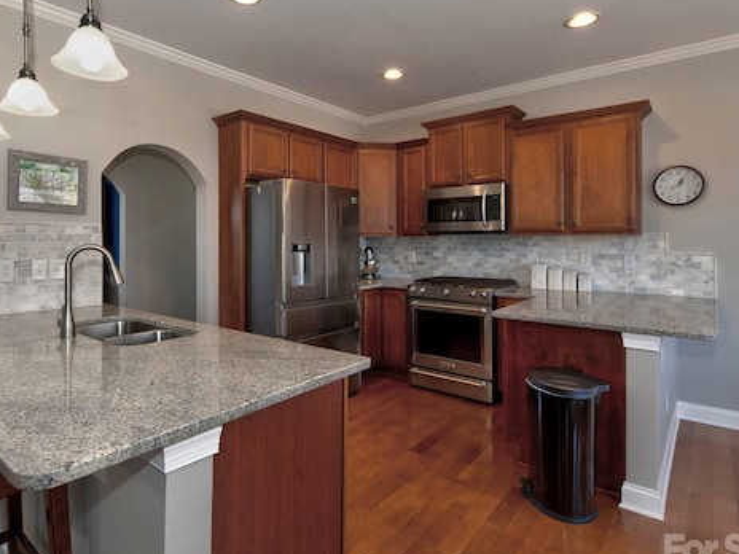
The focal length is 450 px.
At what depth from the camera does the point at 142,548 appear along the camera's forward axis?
1.02 meters

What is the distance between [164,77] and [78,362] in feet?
7.71

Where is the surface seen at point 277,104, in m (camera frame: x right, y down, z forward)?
(-0.83, -1.55, 3.87)

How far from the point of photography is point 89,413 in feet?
3.13

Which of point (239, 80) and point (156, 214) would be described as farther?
point (156, 214)

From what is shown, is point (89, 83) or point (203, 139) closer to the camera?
point (89, 83)

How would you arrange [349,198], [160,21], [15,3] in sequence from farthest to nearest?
[349,198]
[160,21]
[15,3]

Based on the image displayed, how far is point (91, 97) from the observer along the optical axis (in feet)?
8.20

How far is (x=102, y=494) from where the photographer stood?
1162mm

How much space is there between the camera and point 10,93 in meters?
1.43

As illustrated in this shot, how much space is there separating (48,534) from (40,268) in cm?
154

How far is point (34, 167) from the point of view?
2242 millimetres

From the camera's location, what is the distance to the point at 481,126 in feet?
12.4

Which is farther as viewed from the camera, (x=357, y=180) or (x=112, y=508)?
(x=357, y=180)

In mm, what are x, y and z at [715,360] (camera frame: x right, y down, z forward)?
(2338, 552, 3443)

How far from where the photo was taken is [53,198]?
233cm

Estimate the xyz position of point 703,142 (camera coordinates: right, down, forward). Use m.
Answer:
(2.27, -0.94, 3.34)

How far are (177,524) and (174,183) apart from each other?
435 cm

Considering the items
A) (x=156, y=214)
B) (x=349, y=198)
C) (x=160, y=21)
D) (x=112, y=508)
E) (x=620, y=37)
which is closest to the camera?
(x=112, y=508)

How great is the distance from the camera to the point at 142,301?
4488 millimetres

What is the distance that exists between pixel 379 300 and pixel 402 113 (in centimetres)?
198

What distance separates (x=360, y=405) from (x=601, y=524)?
171 centimetres

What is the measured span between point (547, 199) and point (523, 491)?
2.10 meters
